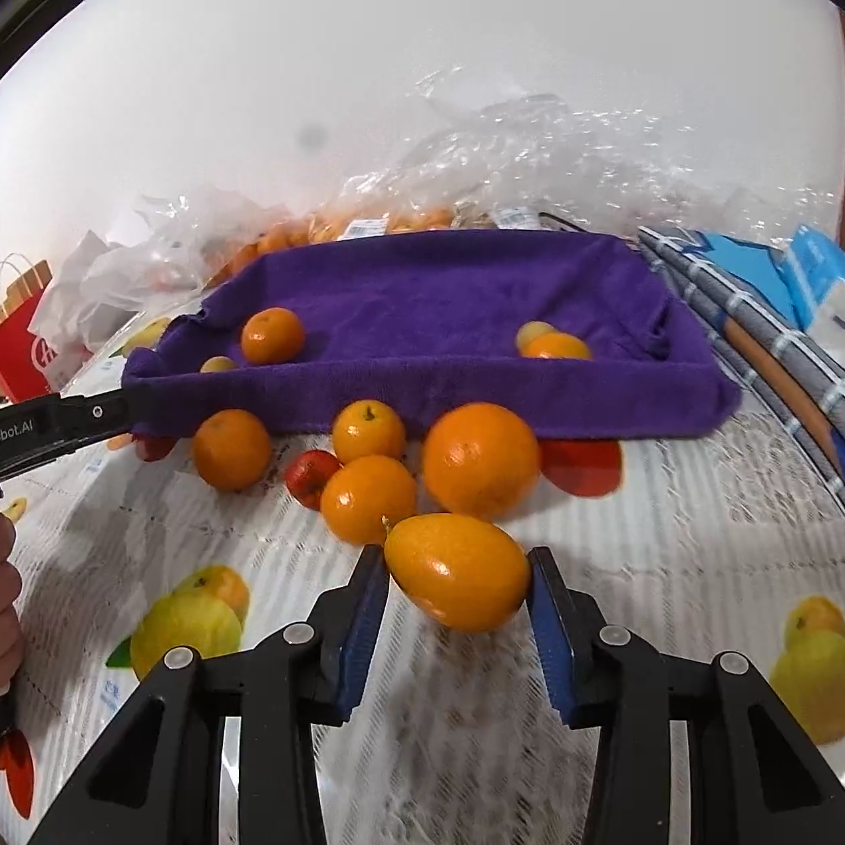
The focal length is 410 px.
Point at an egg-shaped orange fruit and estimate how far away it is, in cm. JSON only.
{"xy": [458, 581], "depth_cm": 10.0}
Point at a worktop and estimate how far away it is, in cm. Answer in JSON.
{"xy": [681, 532], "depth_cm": 14.6}
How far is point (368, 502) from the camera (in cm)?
13.6
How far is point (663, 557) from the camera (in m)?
0.139
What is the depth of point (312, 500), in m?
0.161
